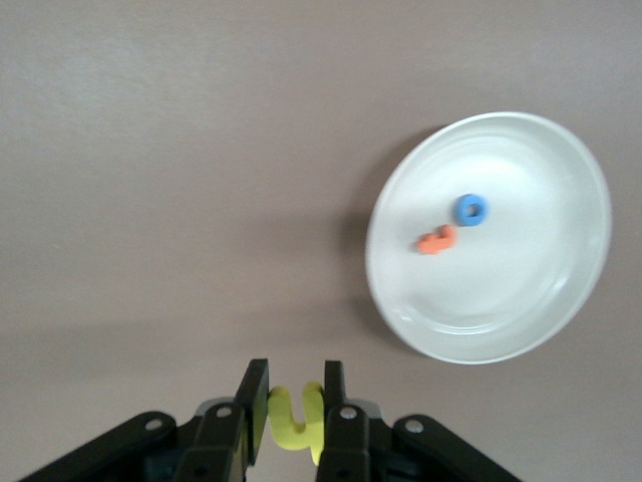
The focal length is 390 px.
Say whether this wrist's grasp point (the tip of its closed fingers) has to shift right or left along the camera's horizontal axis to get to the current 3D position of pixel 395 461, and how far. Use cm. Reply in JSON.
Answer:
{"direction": "right", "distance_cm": 3.0}

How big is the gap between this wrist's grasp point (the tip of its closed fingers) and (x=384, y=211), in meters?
0.16

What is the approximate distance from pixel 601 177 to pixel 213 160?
1.042 ft

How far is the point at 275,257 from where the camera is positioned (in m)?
0.30

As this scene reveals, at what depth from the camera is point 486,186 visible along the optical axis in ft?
1.00

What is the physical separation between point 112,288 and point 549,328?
1.162 feet

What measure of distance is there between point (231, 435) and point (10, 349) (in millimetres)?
281

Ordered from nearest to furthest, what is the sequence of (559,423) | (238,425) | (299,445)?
(238,425)
(299,445)
(559,423)

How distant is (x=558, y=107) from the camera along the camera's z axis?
30.6 cm

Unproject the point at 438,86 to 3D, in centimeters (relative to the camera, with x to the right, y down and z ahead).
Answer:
(8.6, -11.7, 29.0)

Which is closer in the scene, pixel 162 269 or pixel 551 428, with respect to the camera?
pixel 162 269

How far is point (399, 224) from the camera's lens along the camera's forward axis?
0.30m

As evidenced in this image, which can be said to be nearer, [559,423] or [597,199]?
[597,199]

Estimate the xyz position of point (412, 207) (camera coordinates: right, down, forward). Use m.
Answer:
(0.069, -0.027, 0.299)

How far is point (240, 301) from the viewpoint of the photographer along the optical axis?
30.7cm

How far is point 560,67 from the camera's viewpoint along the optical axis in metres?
0.30

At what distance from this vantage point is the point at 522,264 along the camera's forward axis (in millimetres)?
327

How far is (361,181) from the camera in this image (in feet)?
0.98

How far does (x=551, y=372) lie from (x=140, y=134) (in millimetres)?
405

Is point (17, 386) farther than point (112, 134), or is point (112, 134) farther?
point (17, 386)

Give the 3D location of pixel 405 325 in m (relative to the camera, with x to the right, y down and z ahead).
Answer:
(0.066, 0.067, 0.313)

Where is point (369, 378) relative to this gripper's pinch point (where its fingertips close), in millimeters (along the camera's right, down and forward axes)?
(51, 58, 174)

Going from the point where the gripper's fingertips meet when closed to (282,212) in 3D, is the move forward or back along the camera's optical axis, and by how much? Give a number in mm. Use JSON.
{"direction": "forward", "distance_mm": 131}

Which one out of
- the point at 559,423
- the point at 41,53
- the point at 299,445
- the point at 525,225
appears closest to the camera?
the point at 299,445

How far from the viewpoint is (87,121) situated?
264mm

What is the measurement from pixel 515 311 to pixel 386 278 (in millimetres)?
125

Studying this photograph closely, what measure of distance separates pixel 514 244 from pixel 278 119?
8.48 inches
